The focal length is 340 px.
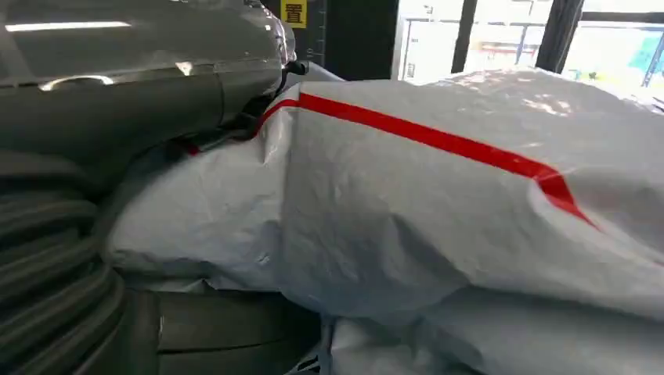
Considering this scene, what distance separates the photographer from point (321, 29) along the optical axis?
0.780ft
